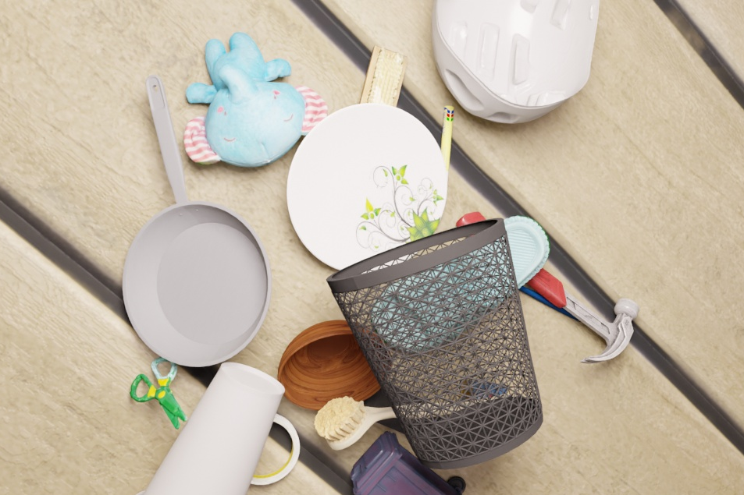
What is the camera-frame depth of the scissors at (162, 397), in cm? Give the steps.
Edges: (131, 382), (186, 420)
True size across the line of sight ≈ 8.1 cm
Apparent size = √((186 − 131)² + (420 − 382)²) = 67 px
Focal length ≈ 720 px
Distance from the camera = focal length × true size / apparent size = 720 × 8.1 / 67 = 87.0 cm
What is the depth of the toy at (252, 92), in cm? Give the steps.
Edges: (186, 99), (323, 99)
True size across the line of sight ≈ 17.1 cm
Apparent size = 323 − 186 = 137 px
Distance from the camera = focal length × true size / apparent size = 720 × 17.1 / 137 = 89.9 cm
